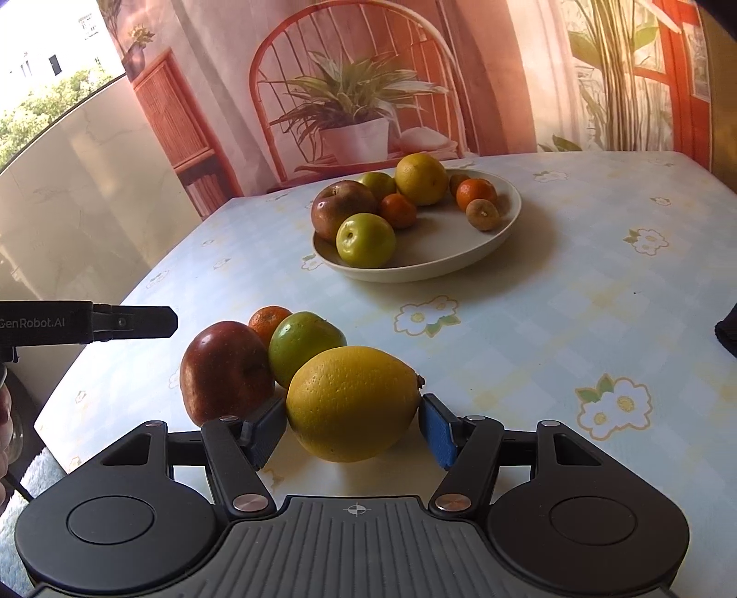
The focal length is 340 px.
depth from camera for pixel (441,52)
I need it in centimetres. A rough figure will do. About 43 centimetres.
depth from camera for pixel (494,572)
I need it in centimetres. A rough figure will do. About 4 centimetres.
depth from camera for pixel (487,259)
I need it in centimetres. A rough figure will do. About 26 centimetres.
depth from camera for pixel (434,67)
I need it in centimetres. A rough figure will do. About 45 centimetres.
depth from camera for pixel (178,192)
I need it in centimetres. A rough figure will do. About 99 centimetres.
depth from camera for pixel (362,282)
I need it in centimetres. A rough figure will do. About 29 centimetres.
